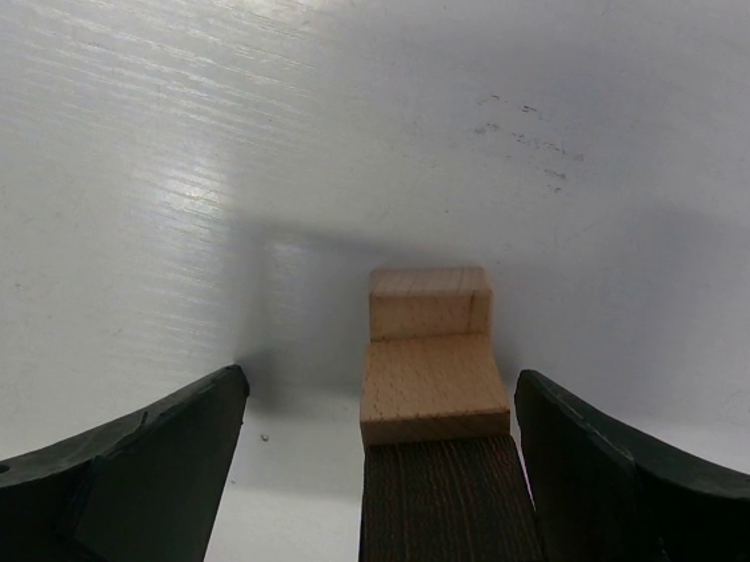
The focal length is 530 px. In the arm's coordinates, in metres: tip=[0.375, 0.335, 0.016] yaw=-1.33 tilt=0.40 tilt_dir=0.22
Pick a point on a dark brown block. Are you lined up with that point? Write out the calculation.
Dark brown block: pixel (450, 538)
Going straight down, the gripper lands at: (378, 380)
Gap right in the image ~ 0.014 m
Gap up in the image ~ 0.014 m (measured parallel to the ground, though from here the point appears below the landing spot)
Image right, in the arm's axes = (cos(yaw), sin(yaw)) = (cos(-1.33), sin(-1.33)) = (0.238, -0.971)
Image up, in the arm's axes = (-sin(yaw), cos(yaw)) = (0.971, 0.238)
Move = gap right * image right + gap up * image up = 0.014 * (0.238, -0.971) + 0.014 * (0.971, 0.238) = (0.017, -0.010) m
Target = tip + move = (0.375, 0.335) + (0.017, -0.010) = (0.392, 0.325) m
Distance to move = sqrt(0.017**2 + (-0.010)**2) = 0.01972 m
Lined up (within 0.02 m)? 0.01972 < 0.02, so yes
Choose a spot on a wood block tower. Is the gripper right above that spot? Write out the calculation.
Wood block tower: pixel (433, 385)
Going straight down, the gripper lands at: (378, 380)
Gap right in the image ~ 0.013 m
Gap up in the image ~ 0.020 m
Image right, in the arm's axes = (cos(yaw), sin(yaw)) = (cos(-1.33), sin(-1.33)) = (0.238, -0.971)
Image up, in the arm's axes = (-sin(yaw), cos(yaw)) = (0.971, 0.238)
Move = gap right * image right + gap up * image up = 0.013 * (0.238, -0.971) + 0.020 * (0.971, 0.238) = (0.023, -0.008) m
Target = tip + move = (0.375, 0.335) + (0.023, -0.008) = (0.398, 0.327) m
Distance to move = sqrt(0.023**2 + (-0.008)**2) = 0.024 m
Lined up (within 0.02 m)? 0.024 >= 0.02, so no
